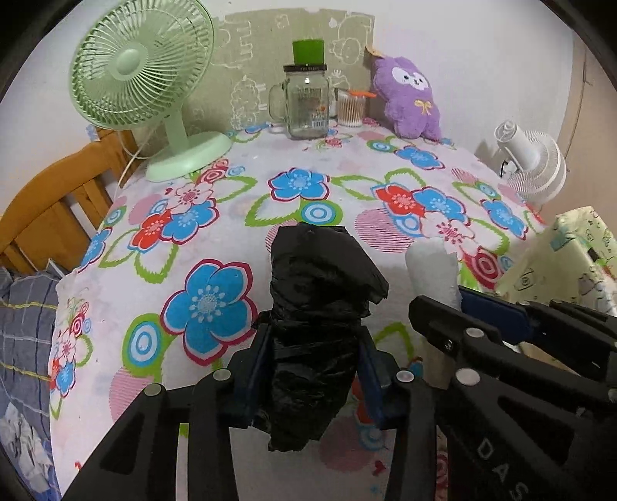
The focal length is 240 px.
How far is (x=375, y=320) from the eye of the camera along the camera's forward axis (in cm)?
16.4

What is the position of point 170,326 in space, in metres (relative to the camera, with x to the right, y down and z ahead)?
(-0.112, 0.046, 0.162)

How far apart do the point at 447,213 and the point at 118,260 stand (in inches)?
15.29

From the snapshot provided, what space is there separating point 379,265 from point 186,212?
226 millimetres

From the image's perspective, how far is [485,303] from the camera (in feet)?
0.320

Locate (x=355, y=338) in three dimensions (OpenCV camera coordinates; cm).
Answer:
(2.0, 3.2, 10.4)

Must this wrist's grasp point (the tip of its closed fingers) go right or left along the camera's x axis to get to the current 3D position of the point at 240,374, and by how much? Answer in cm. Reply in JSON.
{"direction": "left", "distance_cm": 2.6}

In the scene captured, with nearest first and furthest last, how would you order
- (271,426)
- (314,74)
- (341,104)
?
(271,426) < (314,74) < (341,104)

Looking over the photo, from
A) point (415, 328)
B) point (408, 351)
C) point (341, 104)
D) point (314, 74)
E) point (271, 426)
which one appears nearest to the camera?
point (271, 426)

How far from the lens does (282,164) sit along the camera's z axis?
1.026 feet

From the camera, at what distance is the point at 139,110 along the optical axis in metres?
0.196

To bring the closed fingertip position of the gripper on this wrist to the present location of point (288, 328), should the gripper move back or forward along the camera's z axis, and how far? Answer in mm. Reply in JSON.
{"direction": "back", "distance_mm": 31}

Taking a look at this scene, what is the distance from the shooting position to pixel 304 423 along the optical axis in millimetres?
88

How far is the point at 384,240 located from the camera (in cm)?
21.3

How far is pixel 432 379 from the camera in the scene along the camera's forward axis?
100mm

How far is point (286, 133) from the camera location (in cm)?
40.0

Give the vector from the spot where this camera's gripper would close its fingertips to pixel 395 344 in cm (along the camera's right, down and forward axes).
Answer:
(5.8, 1.7, 2.1)

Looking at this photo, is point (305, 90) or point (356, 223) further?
point (305, 90)

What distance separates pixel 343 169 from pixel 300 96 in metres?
0.159

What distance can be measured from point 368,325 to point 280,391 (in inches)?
3.62

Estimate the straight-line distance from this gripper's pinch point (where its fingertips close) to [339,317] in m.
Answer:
0.036

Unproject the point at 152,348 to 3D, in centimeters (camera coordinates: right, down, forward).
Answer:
(-12.5, 6.2, 15.0)

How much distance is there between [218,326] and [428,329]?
0.141 meters

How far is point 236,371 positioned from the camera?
8.0 cm

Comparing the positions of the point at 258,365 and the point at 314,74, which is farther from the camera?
the point at 314,74

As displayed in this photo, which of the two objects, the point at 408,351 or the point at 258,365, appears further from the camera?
the point at 408,351

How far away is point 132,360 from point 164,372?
0.120 feet
